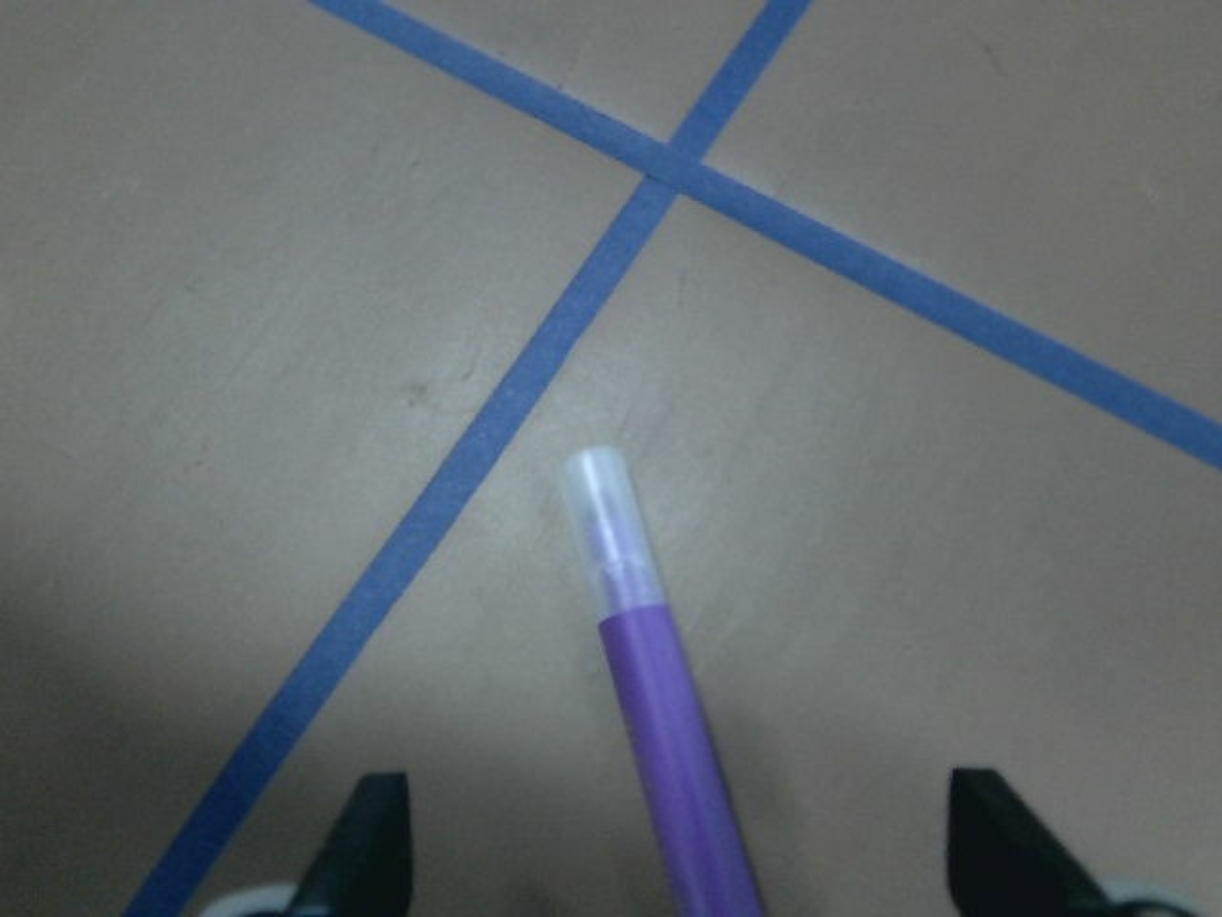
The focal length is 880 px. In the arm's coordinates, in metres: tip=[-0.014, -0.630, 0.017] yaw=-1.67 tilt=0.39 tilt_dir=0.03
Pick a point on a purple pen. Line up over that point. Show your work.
Purple pen: pixel (676, 759)
Going straight down, the gripper lands at: (683, 775)
Gap right in the picture ≈ -0.001 m
Gap up in the picture ≈ 0.003 m
Picture right, in the arm's axes = (cos(yaw), sin(yaw)) = (cos(-1.67), sin(-1.67)) = (-0.099, -0.995)
Picture up, in the arm's axes = (-sin(yaw), cos(yaw)) = (0.995, -0.099)
Move = gap right × picture right + gap up × picture up = -0.001 × (-0.099, -0.995) + 0.003 × (0.995, -0.099) = (0.003, 0.001) m
New position = tip + move = (-0.014, -0.630) + (0.003, 0.001) = (-0.011, -0.629) m
Length of the move = √(0.003² + 0.001²) = 0.003 m
Lined up before moving (within 0.02 m)? 0.003 < 0.02, so yes
